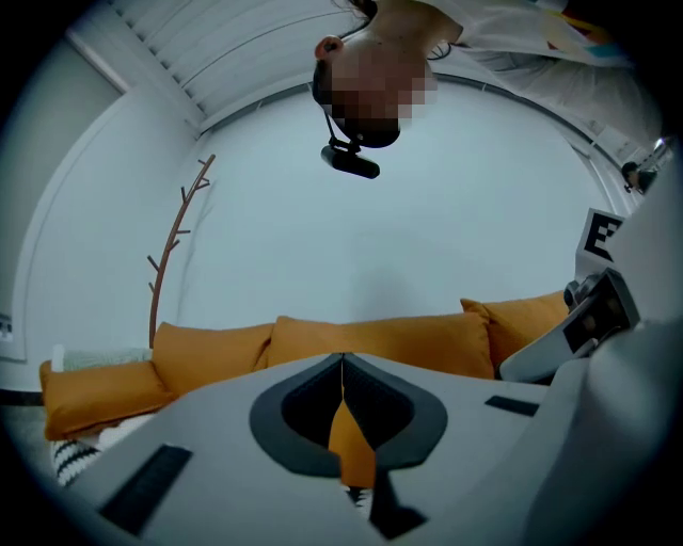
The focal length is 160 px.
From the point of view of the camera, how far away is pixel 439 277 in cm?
49.9

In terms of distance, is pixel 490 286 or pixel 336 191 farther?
pixel 336 191

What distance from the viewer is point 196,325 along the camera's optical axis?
617 mm

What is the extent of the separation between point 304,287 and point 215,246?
57.7 cm

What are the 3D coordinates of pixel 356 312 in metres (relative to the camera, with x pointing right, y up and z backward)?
(0.050, -0.130, -0.522)

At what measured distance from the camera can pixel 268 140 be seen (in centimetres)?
89.1

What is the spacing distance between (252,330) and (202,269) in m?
0.562

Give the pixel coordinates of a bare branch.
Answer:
[176,241]

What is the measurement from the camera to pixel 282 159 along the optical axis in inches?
31.18

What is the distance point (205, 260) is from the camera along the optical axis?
0.704 metres

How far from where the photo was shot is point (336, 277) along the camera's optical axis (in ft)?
1.855

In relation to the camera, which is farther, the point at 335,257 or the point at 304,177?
the point at 304,177

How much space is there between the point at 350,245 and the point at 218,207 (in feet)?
2.789

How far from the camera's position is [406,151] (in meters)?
0.664

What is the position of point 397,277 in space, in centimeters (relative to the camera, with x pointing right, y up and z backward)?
(18.7, -1.4, -52.6)

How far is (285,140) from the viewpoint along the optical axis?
0.850 metres

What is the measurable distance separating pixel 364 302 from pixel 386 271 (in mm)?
130

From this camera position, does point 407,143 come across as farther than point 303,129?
No
